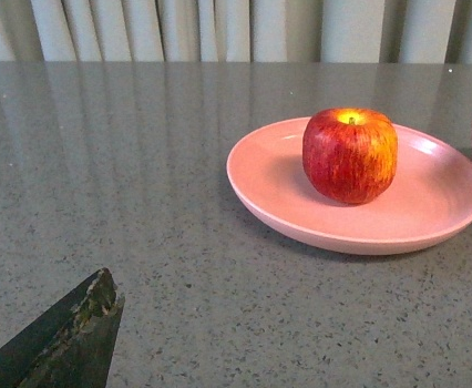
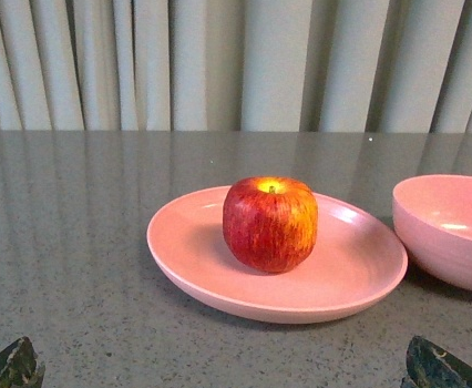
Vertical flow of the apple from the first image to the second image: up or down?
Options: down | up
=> down
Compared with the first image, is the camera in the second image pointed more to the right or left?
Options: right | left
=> right
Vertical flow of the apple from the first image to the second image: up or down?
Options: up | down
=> down
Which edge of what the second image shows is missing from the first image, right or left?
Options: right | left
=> right
